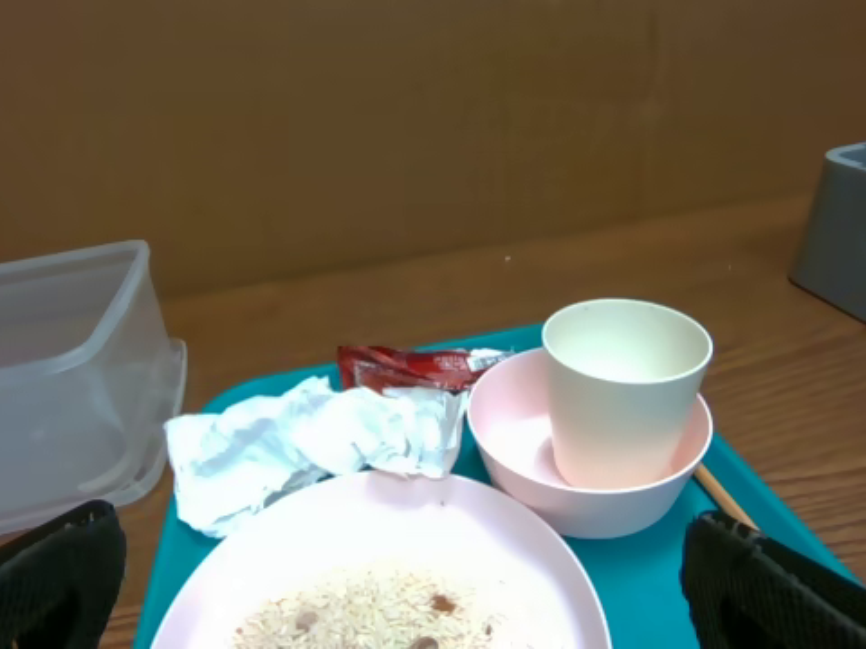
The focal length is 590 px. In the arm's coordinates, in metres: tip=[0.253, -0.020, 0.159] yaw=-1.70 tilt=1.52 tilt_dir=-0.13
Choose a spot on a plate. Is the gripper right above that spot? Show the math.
Plate: pixel (423, 530)
Where the gripper would land: below the image
Error right in the image ≈ -0.009 m
Error up in the image ≈ 0.137 m
Image right, in the arm's axes = (cos(yaw), sin(yaw)) = (cos(-1.70), sin(-1.70)) = (-0.129, -0.992)
Image up, in the arm's axes = (-sin(yaw), cos(yaw)) = (0.992, -0.129)
Move = error right × image right + error up × image up = -0.009 × (-0.129, -0.992) + 0.137 × (0.992, -0.129) = (0.137, -0.009) m
New position = tip + move = (0.253, -0.020) + (0.137, -0.009) = (0.390, -0.029) m
Length of the move = √(0.137² + (-0.009)²) = 0.137 m
Lined up (within 0.02 m)? 0.137 ≥ 0.02, so no
